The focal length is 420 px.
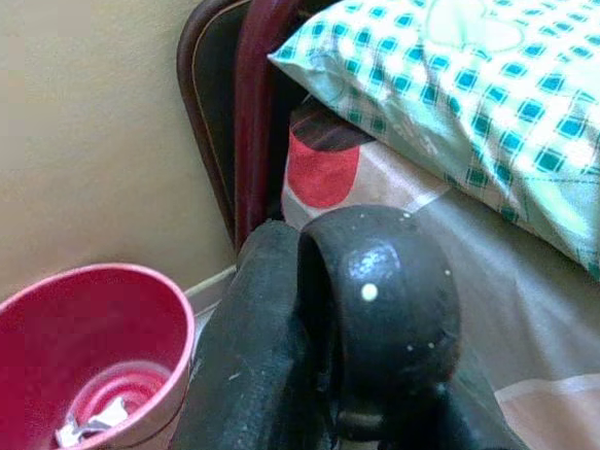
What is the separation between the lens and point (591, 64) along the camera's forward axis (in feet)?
0.984

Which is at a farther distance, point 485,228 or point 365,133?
point 365,133

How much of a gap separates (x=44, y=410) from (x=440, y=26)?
0.744 metres

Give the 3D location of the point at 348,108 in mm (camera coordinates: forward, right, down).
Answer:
(410, 47, -114)

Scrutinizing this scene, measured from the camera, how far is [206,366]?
0.204 feet

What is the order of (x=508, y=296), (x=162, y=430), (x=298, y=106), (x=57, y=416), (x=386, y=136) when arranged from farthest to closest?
(x=57, y=416), (x=162, y=430), (x=298, y=106), (x=386, y=136), (x=508, y=296)

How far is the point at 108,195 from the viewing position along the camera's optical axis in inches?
22.22

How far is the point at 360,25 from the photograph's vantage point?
14.63 inches

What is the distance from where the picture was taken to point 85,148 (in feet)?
1.657

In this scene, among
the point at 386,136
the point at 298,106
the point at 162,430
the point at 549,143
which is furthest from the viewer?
the point at 162,430

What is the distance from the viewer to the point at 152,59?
0.485m

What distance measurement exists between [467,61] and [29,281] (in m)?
0.606

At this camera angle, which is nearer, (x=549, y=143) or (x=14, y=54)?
(x=549, y=143)

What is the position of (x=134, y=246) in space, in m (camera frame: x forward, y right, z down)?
(0.649, -0.259, 0.034)

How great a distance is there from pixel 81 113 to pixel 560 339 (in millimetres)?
520

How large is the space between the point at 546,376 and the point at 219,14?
46.0 centimetres

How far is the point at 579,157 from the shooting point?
27.4cm

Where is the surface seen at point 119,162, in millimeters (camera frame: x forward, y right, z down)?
(543, -237, -83)

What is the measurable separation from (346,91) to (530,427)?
1.101ft

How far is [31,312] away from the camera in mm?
588

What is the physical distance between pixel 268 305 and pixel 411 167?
0.346 m

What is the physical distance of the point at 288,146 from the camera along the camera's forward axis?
49.5 cm

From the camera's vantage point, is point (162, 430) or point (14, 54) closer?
point (14, 54)
